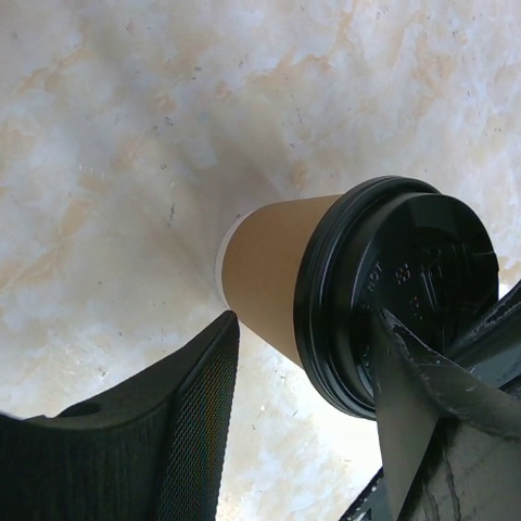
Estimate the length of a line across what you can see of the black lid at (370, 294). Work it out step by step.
Actual size ≈ 8.0 cm
Opposite edges: (302, 360), (464, 205)
Apparent size = √((464 − 302)² + (360 − 205)²) = 224 px
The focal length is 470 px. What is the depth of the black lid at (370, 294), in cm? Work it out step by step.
Depth = focal length × actual size / apparent size = 470 × 8.0 / 224 = 16.8 cm
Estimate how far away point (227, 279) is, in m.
0.209
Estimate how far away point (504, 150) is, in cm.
36.3
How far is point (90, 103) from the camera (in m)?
0.185
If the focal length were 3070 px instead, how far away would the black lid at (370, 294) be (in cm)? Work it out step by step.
Depth = focal length × actual size / apparent size = 3070 × 8.0 / 224 = 109.6 cm
